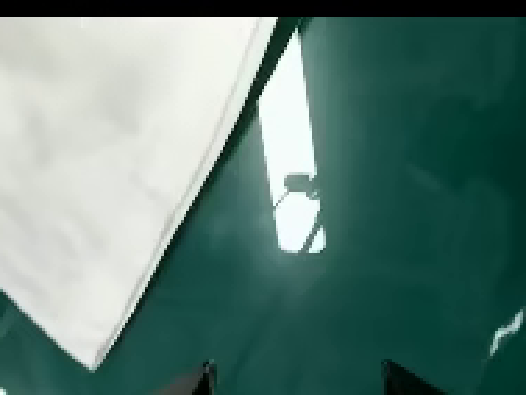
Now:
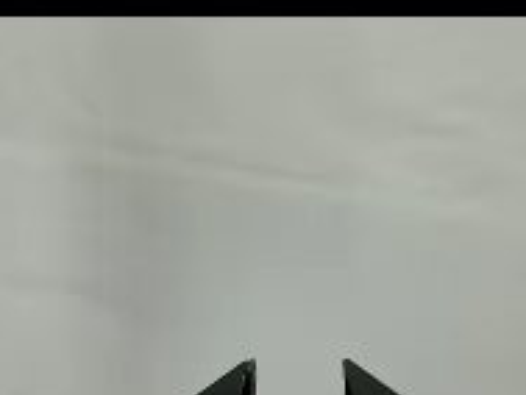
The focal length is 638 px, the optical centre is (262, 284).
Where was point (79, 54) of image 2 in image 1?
out of view
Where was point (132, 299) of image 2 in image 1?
out of view
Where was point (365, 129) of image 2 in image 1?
out of view
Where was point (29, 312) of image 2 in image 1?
out of view
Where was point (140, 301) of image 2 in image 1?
out of view
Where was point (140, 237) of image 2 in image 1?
out of view
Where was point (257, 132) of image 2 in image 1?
out of view
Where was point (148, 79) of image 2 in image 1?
out of view
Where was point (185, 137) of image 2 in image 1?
out of view
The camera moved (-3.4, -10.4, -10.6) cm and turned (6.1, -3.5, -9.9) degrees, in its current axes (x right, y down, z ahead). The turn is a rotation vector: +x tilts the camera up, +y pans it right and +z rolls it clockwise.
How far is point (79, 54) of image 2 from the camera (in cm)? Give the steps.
In image 1: out of view, so can't triangulate
Depth by eye ≈ 37.5 cm
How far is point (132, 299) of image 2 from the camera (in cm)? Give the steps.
In image 1: out of view, so can't triangulate
Depth by eye ≈ 39.9 cm
